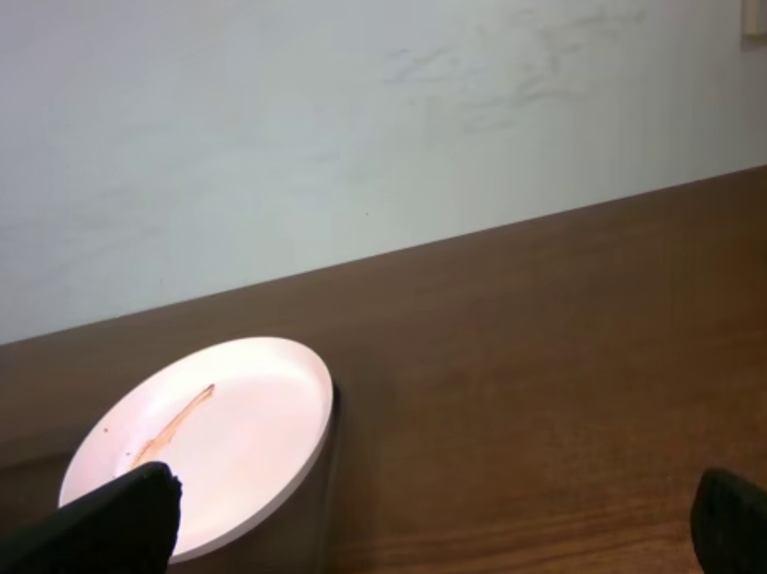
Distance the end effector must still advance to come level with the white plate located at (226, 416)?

10.3 inches

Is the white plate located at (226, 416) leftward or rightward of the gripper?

left

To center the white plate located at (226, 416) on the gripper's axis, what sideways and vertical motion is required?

6.3 inches to the left and 7.2 inches down

